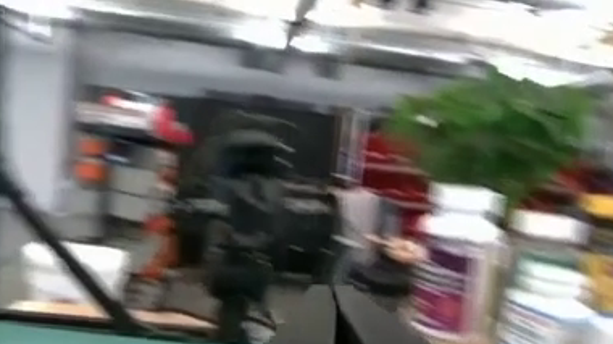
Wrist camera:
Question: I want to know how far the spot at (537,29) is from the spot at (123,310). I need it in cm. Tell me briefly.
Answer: It comes to 464 centimetres.

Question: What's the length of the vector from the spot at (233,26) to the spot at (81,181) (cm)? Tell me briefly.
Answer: I'd say 231 centimetres.

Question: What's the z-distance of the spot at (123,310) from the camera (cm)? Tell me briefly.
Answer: I'd estimate 71 centimetres.

